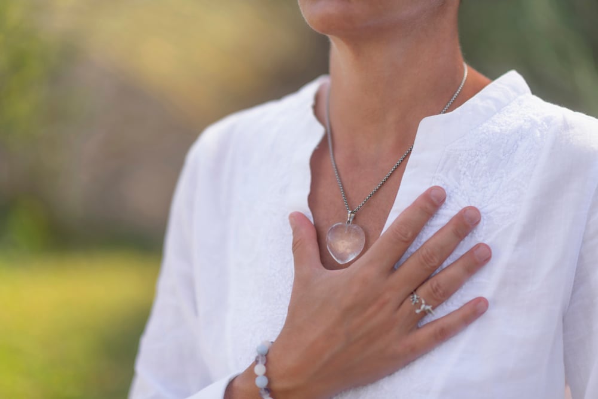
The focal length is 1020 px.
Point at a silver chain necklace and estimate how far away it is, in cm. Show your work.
Position in the image: (349, 231)
Edges: (331, 255), (464, 63)
Size in pixels = sqrt((464 - 331)^2 + (255 - 63)^2) = 234 px
Real size: about 17.2 cm
Distance from the camera = focal length * real size / size in pixels = 1020 * 17.2 / 234 = 75.0 cm
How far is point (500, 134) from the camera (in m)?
0.735
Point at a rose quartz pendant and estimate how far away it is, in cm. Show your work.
Position in the image: (345, 241)
Edges: (338, 262), (353, 214)
Size in pixels = sqrt((353 - 338)^2 + (262 - 214)^2) = 50 px
Real size: about 3.7 cm
Distance from the camera = focal length * real size / size in pixels = 1020 * 3.7 / 50 = 75.5 cm
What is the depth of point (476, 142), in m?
0.736
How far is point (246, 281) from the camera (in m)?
0.804
